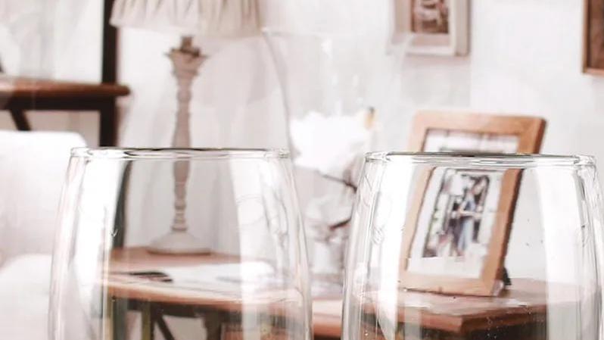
**Along the viewing direction, how far away is the glass rim at [483, 159]?
A) 0.606 m B) 1.479 m C) 0.947 m**
A) 0.606 m

**What is the depth value of point [424, 179]?
A) 1.523 m B) 0.618 m C) 0.970 m D) 2.390 m**
B) 0.618 m

**How far is the glass rim at [483, 159] located from point [400, 195]?
A) 0.013 m B) 0.028 m**
B) 0.028 m

**how about point [229, 161], is it farther than 2 m from the camera
A) Yes B) No**
B) No

**Tell me how far it is between point [424, 179] and point [229, 161].
A) 0.082 m B) 0.337 m C) 0.166 m**
A) 0.082 m

**Tell me the distance between the camera and point [400, 195].
A) 0.618 m B) 1.091 m**
A) 0.618 m

**i need the depth for point [519, 186]
A) 0.614 m B) 0.315 m**
A) 0.614 m

